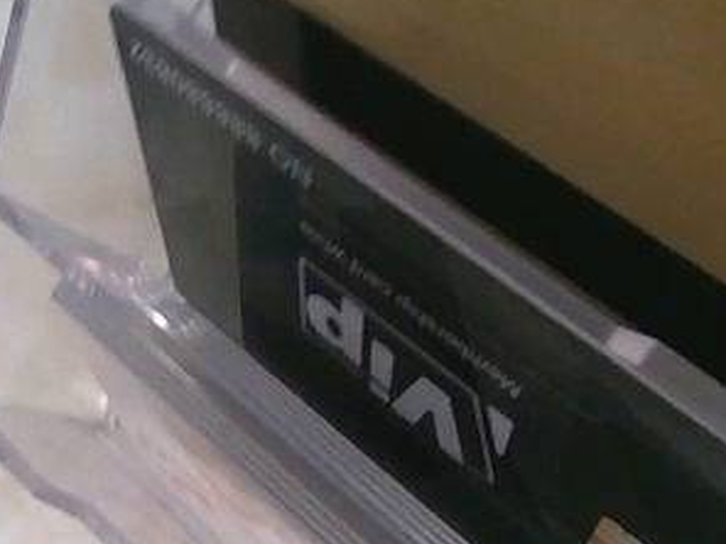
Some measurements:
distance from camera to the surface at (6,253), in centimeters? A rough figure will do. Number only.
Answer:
19
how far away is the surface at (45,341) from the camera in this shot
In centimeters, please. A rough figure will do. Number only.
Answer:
19
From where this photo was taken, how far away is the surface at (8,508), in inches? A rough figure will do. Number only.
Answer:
8
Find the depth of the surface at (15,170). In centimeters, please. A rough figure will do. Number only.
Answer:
19
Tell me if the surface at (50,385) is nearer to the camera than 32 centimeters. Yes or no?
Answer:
yes
